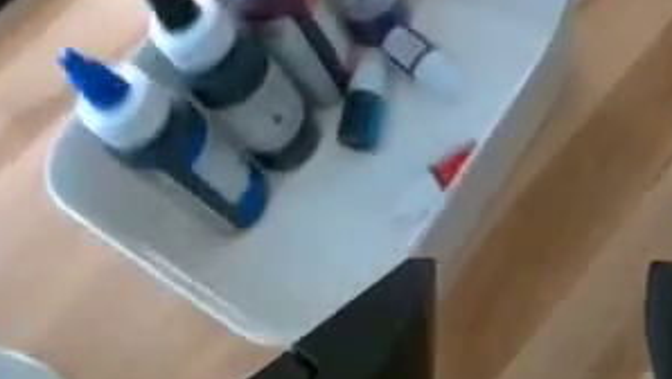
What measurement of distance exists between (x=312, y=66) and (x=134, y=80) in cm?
8.5

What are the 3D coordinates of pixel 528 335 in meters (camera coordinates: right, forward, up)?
(0.080, 0.295, -0.061)

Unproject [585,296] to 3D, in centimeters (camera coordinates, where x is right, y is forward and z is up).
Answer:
(10.4, 29.4, -4.5)

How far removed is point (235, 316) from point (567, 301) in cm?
14.6

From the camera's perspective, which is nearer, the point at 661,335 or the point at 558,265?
the point at 661,335

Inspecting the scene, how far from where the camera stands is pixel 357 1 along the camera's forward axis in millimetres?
346

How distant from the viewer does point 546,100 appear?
31.4 cm

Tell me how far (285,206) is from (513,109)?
0.122 metres

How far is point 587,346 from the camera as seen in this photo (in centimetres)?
28.6

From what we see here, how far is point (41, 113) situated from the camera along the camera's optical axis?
43.3cm

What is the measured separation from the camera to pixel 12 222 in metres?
0.407

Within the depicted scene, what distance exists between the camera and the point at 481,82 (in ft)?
1.139

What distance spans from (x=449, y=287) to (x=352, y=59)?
12.6 cm

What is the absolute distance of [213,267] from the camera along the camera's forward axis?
0.354 metres

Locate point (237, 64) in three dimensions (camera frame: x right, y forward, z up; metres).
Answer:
(-0.037, 0.302, 0.050)

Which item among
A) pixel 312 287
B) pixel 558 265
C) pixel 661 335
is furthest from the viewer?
pixel 312 287

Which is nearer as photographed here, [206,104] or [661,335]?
[661,335]

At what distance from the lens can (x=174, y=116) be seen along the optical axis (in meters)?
0.298

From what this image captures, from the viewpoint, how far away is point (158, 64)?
0.304m

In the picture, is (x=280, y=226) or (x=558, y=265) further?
(x=280, y=226)

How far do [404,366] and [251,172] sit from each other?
0.894 feet

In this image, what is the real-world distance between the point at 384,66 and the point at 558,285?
0.141 m

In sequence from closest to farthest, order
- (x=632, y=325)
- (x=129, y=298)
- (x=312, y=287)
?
(x=632, y=325) → (x=312, y=287) → (x=129, y=298)
